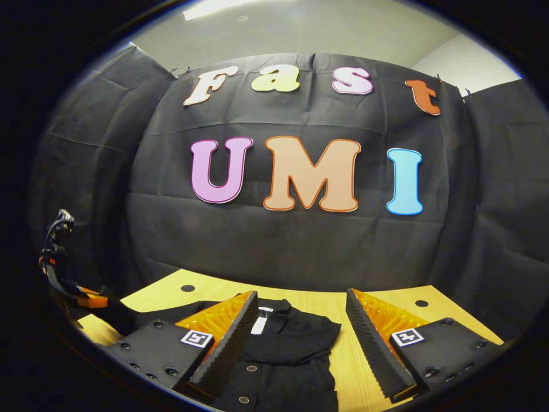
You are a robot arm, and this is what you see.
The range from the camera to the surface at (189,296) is 522mm.
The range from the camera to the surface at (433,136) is 553mm.
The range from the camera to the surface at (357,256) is 629mm.
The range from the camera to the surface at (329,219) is 645mm.
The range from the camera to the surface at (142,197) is 771mm.
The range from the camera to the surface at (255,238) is 692mm.
